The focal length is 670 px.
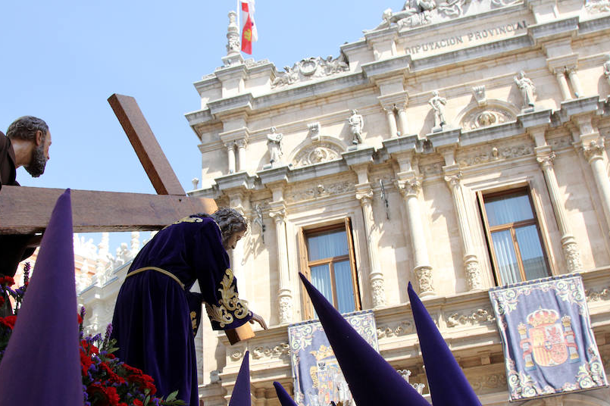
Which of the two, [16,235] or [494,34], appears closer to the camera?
[16,235]

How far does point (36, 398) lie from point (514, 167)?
476 inches

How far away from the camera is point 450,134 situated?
41.3 ft

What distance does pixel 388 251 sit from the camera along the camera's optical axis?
1233 centimetres

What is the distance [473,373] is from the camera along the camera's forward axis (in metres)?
10.9

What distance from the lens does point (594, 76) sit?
510 inches

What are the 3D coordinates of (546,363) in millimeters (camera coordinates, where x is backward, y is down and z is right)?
(-10102, 2432, 3650)

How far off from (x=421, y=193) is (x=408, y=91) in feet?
8.13

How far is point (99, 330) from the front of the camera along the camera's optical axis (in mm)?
15267

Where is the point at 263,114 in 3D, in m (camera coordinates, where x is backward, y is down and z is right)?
(-14.68, -1.94, -0.92)

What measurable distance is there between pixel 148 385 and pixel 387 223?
1041cm

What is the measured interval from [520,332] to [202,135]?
8078mm

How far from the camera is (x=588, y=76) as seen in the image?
1298 cm

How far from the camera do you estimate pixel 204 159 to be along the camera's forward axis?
14.7 meters

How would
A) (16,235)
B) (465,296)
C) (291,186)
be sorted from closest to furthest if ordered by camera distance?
(16,235) < (465,296) < (291,186)

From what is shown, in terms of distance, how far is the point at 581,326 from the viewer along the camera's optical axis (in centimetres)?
1020

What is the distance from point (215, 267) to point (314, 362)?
26.5ft

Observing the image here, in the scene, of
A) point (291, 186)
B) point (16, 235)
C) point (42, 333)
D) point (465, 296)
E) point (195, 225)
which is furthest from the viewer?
point (291, 186)

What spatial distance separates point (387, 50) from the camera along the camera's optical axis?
14315mm

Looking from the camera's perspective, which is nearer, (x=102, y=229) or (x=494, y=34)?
(x=102, y=229)

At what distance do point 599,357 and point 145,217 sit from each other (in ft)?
28.4

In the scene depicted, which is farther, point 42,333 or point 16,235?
point 16,235

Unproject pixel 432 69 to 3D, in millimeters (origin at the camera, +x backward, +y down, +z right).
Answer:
(-13783, -2751, 2618)
